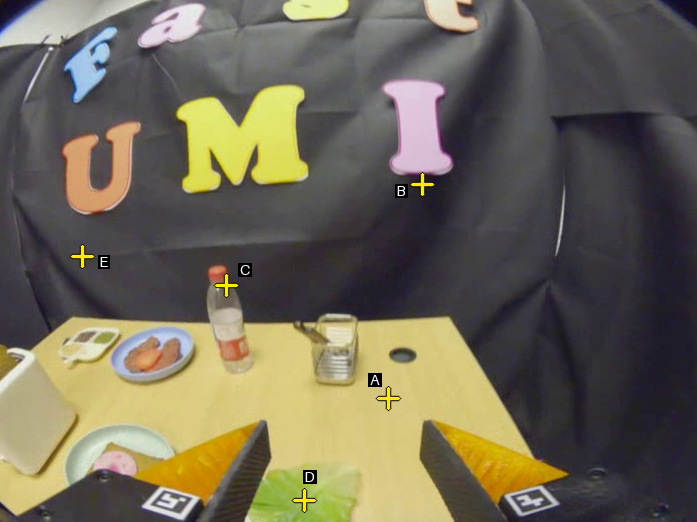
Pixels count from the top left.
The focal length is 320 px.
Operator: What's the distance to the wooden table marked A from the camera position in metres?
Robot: 0.480
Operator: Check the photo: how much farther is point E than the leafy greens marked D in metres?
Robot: 0.505
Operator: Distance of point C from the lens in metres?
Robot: 0.522
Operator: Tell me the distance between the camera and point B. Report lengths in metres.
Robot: 0.795
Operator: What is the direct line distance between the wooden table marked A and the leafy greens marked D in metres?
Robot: 0.256
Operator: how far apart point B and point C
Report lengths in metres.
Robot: 0.560
